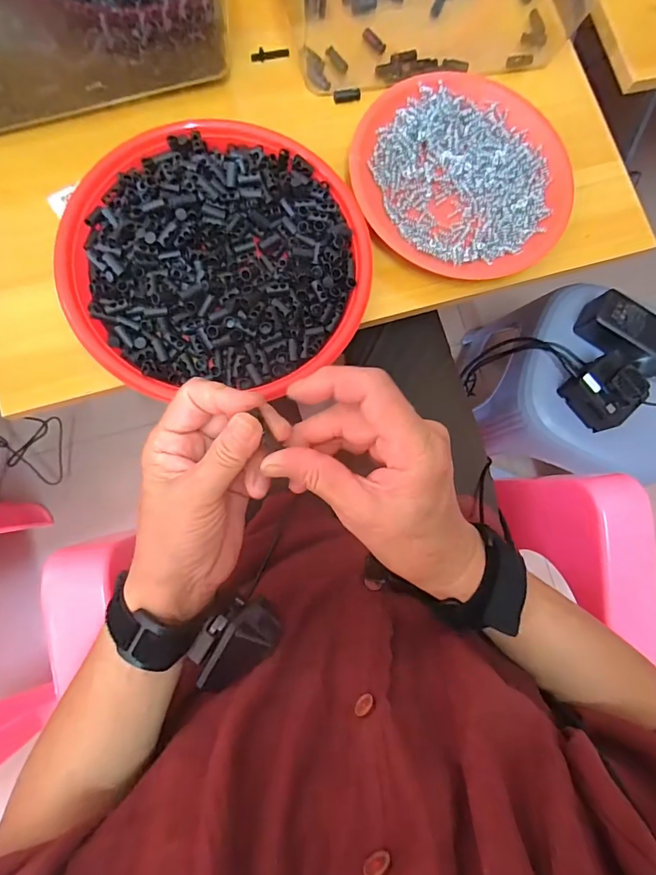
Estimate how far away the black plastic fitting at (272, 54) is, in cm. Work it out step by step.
Endpoints: (250, 54), (289, 56)
Real span ≈ 3.6 cm
Apparent span = sqrt((289 - 250)^2 + (56 - 54)^2) = 39 px
Focal length ≈ 440 px
Distance from the camera = focal length * real span / apparent span = 440 * 3.6 / 39 = 40.6 cm
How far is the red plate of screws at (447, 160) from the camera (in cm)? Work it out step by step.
Endpoints: (349, 176), (573, 176)
Real span ≈ 20.0 cm
Apparent span = 573 - 349 = 224 px
Distance from the camera = focal length * real span / apparent span = 440 * 20.0 / 224 = 39.3 cm
